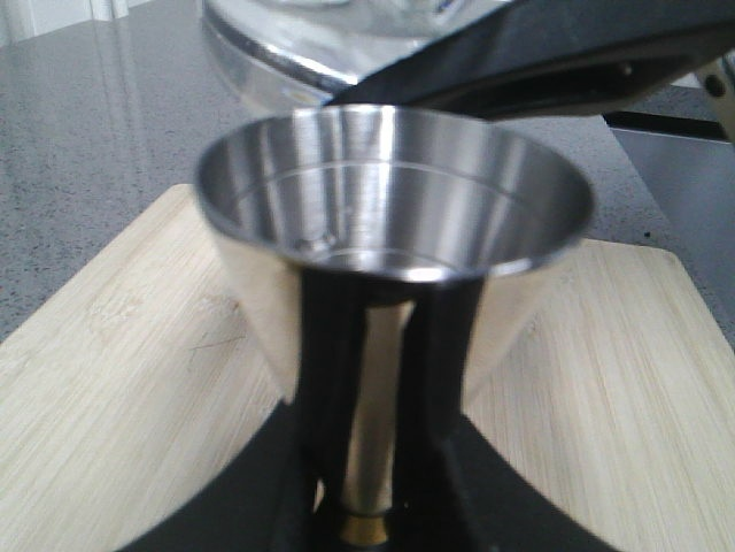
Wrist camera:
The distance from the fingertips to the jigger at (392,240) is 4 cm.
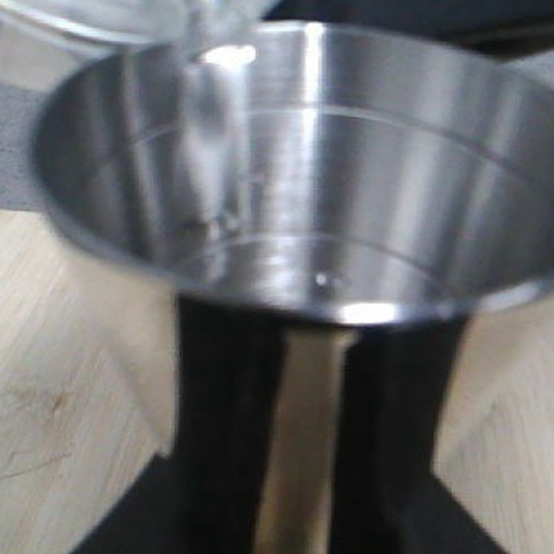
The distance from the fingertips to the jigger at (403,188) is 5 cm.
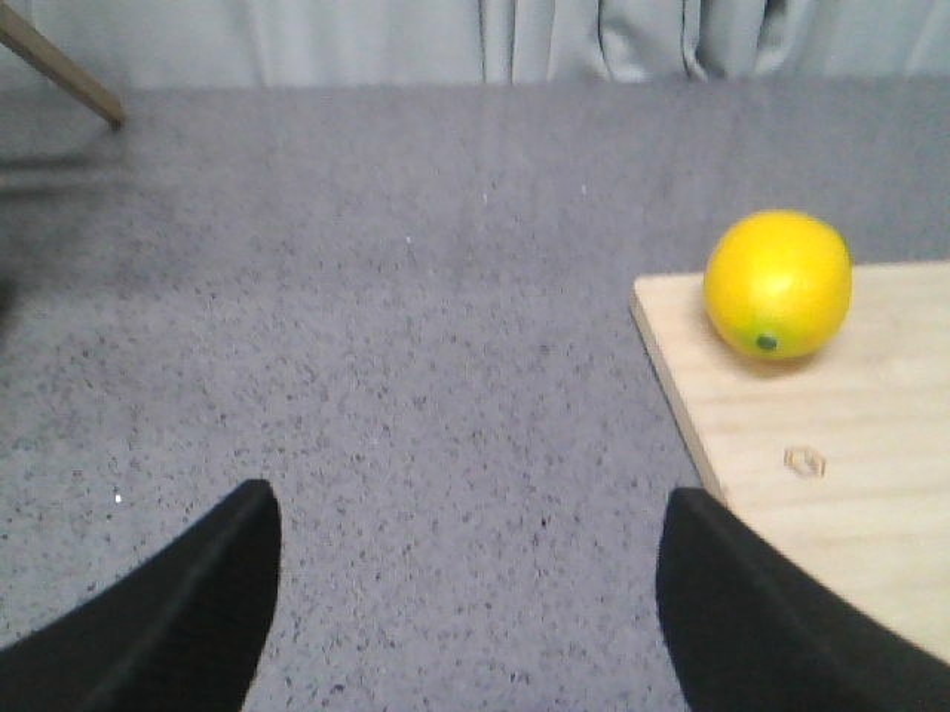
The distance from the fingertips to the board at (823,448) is 26 cm.
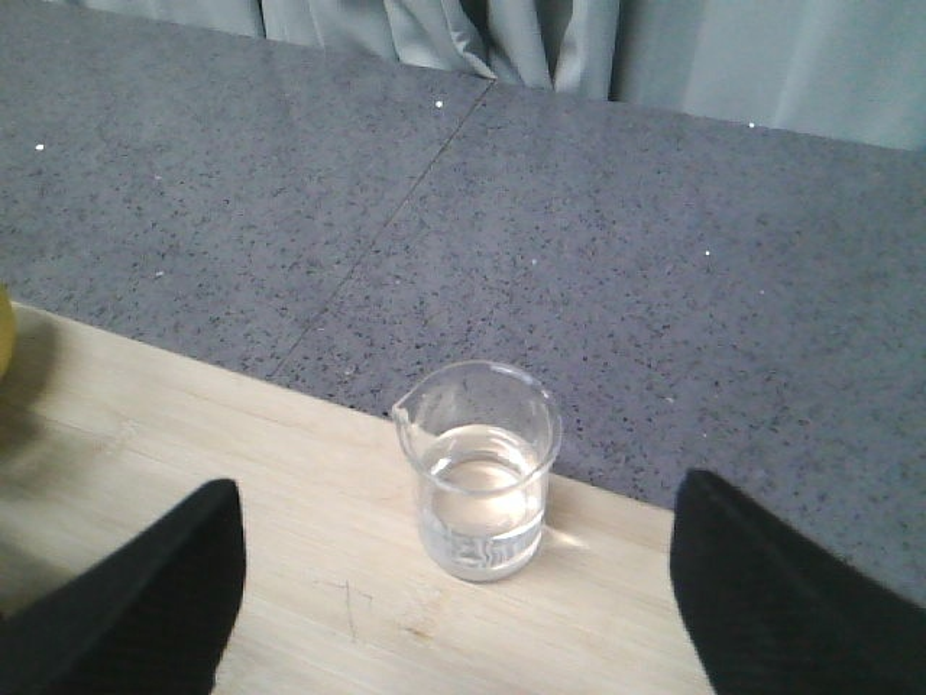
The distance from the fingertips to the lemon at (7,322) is 26 cm.
